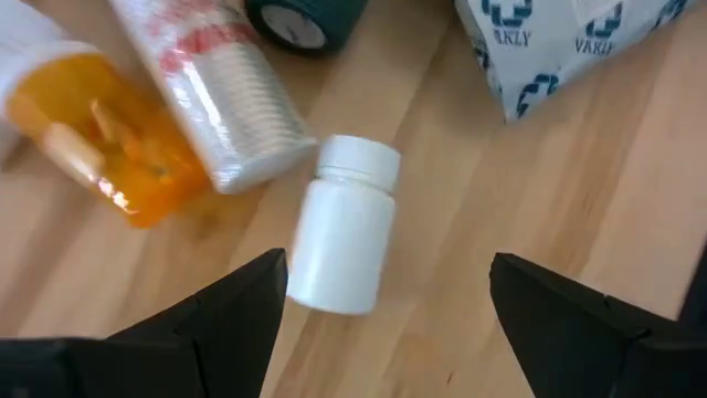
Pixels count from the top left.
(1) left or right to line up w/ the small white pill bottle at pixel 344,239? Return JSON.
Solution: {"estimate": "left"}
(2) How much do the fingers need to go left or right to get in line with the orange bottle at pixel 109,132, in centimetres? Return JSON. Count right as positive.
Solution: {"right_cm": -10.7}
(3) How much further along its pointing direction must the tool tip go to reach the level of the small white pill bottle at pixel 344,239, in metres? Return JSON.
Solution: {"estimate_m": 0.035}
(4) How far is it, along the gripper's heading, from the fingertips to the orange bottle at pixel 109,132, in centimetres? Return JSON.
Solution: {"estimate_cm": 4.4}
